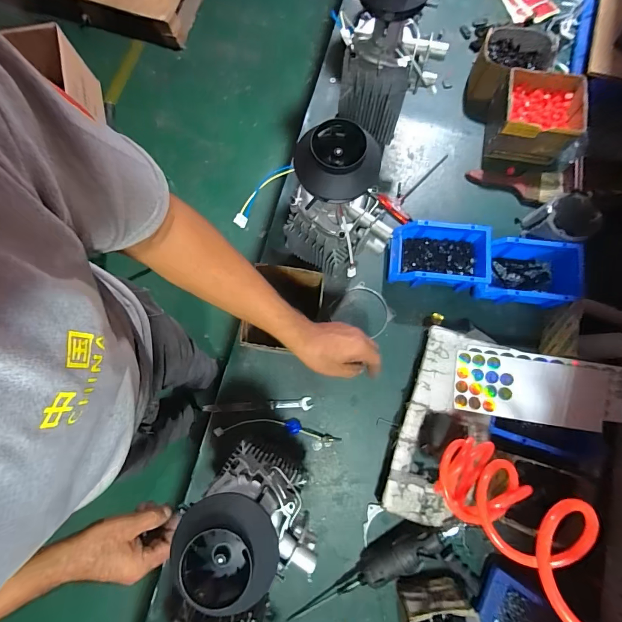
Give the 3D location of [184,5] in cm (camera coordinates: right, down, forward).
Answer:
(-63.8, -154.5, 174.7)

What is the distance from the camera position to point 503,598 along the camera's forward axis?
1.944 ft

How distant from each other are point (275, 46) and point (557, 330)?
1.873m

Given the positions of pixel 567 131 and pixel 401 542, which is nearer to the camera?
pixel 401 542

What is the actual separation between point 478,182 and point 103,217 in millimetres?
759

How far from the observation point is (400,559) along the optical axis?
569 millimetres

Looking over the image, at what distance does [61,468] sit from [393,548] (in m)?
0.540

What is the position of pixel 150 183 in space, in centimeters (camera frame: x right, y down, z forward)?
(-13.0, -10.3, 27.9)

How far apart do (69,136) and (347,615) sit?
2.573ft

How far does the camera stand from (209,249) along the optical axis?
392mm

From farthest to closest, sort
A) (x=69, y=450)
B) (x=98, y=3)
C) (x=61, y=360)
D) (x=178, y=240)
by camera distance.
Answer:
(x=98, y=3), (x=178, y=240), (x=69, y=450), (x=61, y=360)

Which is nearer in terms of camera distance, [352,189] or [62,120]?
[62,120]

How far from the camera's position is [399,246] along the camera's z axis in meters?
0.702

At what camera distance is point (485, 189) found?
75.9 cm

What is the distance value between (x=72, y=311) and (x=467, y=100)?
0.890 metres

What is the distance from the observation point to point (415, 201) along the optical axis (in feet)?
2.484

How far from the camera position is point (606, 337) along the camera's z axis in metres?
0.638

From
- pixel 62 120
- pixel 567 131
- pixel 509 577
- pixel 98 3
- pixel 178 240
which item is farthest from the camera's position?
pixel 98 3

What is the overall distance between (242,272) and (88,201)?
0.193 metres

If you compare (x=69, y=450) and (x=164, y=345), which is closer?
(x=69, y=450)

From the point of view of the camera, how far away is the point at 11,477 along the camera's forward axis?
8.77 inches

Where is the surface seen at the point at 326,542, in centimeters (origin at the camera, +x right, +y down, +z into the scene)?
(2.8, 42.4, 63.2)

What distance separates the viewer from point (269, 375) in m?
0.678
